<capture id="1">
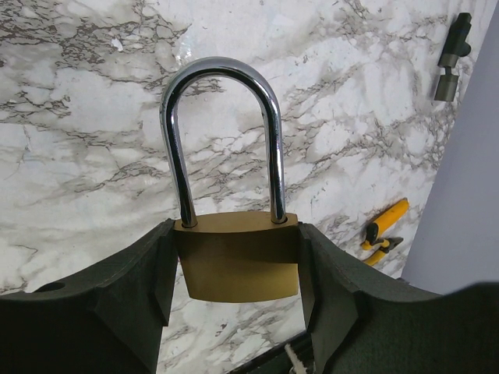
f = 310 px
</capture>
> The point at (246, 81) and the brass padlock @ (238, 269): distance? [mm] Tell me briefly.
Around 83 millimeters, point to point.
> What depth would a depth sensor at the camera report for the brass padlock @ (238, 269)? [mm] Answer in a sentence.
The camera is 144 millimeters from the brass padlock @ (238, 269).
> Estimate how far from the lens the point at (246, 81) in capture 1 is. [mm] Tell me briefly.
Approximately 116 millimeters.
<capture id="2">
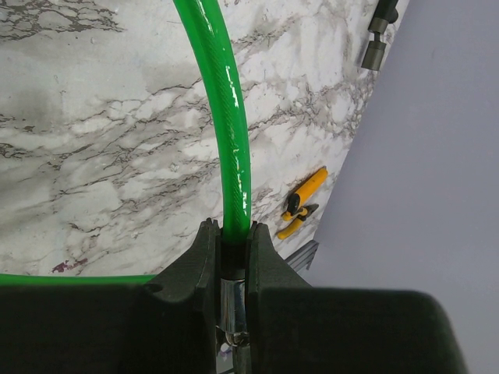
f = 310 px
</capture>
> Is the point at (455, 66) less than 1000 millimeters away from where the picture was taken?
yes
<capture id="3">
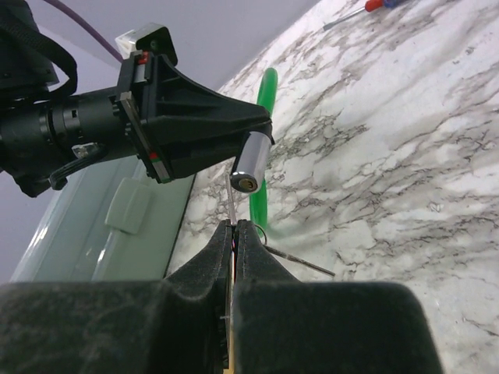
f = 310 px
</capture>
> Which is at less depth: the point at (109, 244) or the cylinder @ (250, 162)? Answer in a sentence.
The cylinder @ (250, 162) is nearer the lens.
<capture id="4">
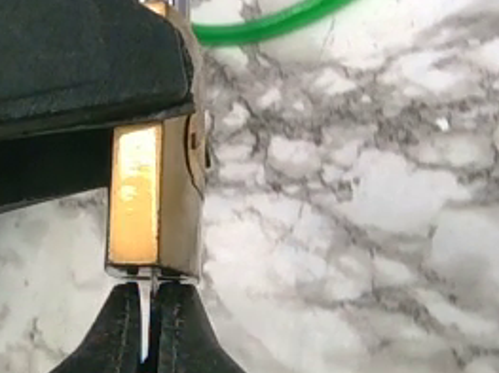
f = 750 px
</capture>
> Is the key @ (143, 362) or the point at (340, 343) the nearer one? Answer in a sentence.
I'd say the key @ (143, 362).
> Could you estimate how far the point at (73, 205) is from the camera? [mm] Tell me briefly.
Close to 503 millimeters.
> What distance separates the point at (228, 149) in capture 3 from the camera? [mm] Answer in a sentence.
Its depth is about 231 millimeters.
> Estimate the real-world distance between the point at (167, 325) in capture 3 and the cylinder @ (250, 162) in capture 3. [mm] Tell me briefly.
Close to 162 millimeters.
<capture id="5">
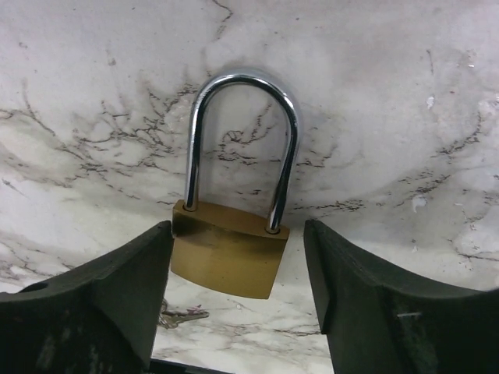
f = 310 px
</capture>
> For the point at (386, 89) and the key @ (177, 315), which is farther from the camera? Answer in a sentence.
It would be the key @ (177, 315).
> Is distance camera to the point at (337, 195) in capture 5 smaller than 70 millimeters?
no
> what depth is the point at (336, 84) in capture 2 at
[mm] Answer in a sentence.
It's about 463 millimeters away.
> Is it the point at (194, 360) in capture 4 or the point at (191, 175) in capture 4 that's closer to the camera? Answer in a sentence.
The point at (194, 360) in capture 4 is nearer the lens.
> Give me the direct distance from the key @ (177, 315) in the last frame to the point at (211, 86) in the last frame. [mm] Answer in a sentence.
That's roughly 164 millimeters.
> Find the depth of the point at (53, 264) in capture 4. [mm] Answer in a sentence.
The point at (53, 264) in capture 4 sits about 486 millimeters away.
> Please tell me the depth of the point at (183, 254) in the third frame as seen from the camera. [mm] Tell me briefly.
Looks like 536 millimeters.
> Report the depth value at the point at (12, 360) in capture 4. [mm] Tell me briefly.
Depth: 466 millimeters.
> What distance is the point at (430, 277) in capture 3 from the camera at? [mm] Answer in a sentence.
It's 211 millimeters away.
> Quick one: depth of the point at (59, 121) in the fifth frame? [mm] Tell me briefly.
147 millimeters.
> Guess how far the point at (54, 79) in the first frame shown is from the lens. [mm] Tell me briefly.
Somewhere near 193 millimeters.
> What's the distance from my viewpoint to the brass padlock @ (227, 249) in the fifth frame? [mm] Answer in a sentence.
I'd say 148 millimeters.
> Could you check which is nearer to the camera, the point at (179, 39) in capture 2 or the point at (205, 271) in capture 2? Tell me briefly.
Going with the point at (205, 271) in capture 2.
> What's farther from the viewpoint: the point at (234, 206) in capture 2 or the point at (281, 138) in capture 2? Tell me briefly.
The point at (281, 138) in capture 2.
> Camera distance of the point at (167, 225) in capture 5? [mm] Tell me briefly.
About 148 millimeters.
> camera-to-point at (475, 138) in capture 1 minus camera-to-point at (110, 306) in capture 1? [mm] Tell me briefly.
About 536 millimeters further away.
